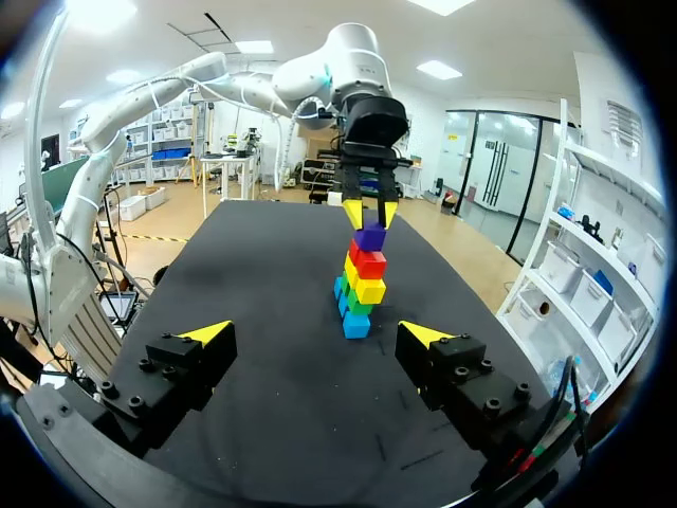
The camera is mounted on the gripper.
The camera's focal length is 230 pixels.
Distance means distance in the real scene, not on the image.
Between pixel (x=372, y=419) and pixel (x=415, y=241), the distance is 1.8 ft.
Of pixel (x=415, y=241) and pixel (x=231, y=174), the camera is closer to pixel (x=415, y=241).
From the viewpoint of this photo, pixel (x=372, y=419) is 0.6 ft away.
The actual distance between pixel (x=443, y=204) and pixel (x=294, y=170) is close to 9.8 ft.
